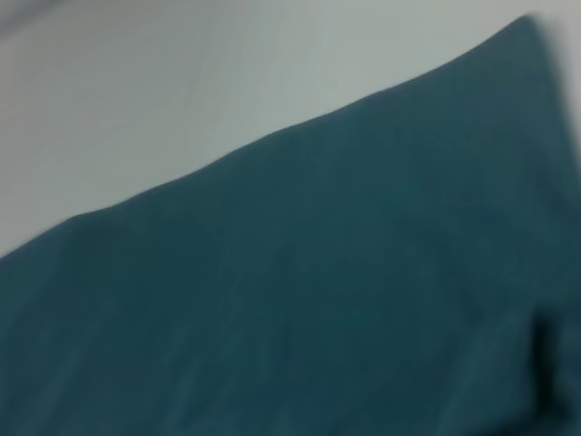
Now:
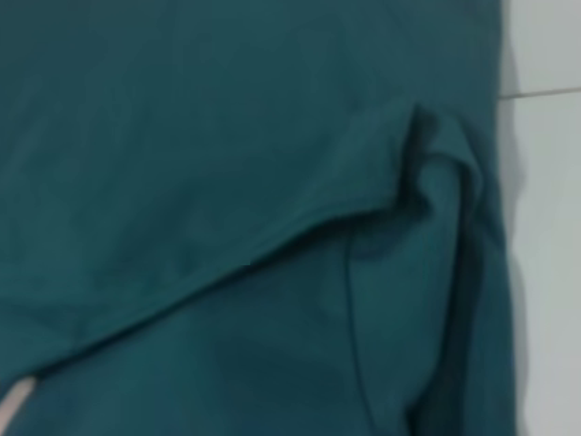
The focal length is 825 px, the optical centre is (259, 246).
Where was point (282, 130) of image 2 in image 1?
[411, 347]
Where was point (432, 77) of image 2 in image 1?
[544, 275]
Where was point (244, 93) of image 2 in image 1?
[368, 316]
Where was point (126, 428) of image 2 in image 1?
out of view
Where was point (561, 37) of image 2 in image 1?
out of view
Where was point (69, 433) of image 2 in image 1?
out of view
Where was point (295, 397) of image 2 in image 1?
out of view
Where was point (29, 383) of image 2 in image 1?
out of view
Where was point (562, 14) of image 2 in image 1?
out of view
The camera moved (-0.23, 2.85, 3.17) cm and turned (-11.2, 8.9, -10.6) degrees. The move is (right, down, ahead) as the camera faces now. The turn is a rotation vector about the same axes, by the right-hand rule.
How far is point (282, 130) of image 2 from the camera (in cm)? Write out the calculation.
Same point in image 1: (411, 347)
Lens distortion: small
Without the rotation = (411, 347) rotated by (11.2, -8.9, 10.6) degrees = (275, 199)
Disparity in y = 199 - 130 = 69 px
Pixels from centre = 199 - 246 = -47 px
Depth = (focal length * move down - pixels from centre * move ahead) / disparity = (825 * 2.85 - (-47) * 3.17) / 69 = (2351.25 - (-148.99)) / 69 = 2500.24 / 69 = 36.2 cm
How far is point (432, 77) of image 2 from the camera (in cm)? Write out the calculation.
Same point in image 1: (544, 275)
Lens distortion: small
Without the rotation = (544, 275) rotated by (11.2, -8.9, 10.6) degrees = (413, 154)
Disparity in y = 154 - 77 = 77 px
Pixels from centre = 154 - 246 = -92 px
Depth = (focal length * move down - pixels from centre * move ahead) / disparity = (825 * 2.85 - (-92) * 3.17) / 77 = (2351.25 - (-291.64)) / 77 = 2642.89 / 77 = 34.3 cm
